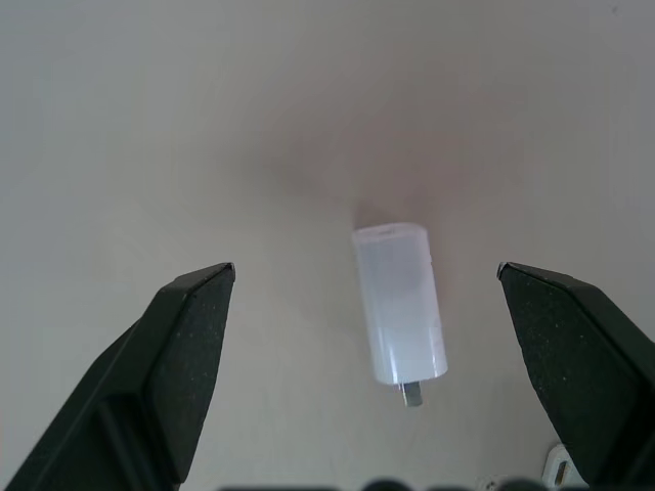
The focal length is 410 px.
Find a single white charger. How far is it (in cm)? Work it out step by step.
Location: (399, 303)
Opposite edges: (366, 320), (439, 309)
Apparent size = sqrt((439 - 366)**2 + (320 - 309)**2) = 74 px
Real size ~ 2.4 cm
Depth = focal length * real size / apparent size = 410 * 2.4 / 74 = 13.3 cm
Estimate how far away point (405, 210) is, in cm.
14.5
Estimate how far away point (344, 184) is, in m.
0.14
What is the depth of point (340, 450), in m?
0.15
